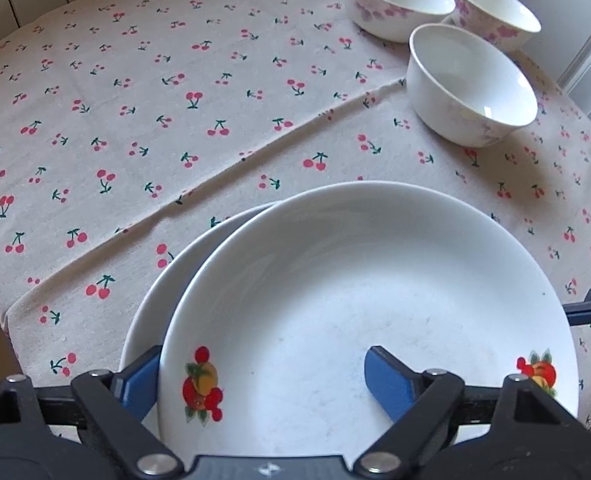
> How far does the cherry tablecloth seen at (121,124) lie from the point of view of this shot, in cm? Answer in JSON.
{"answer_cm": 23.8}
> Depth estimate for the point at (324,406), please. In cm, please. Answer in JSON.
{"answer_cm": 14.9}
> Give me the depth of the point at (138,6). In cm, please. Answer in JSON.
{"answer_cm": 30.5}
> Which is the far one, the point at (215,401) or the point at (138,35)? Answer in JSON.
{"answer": "point at (138,35)"}
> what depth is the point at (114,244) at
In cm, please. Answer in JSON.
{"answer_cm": 20.1}
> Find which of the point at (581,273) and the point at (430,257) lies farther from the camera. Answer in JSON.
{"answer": "point at (581,273)"}
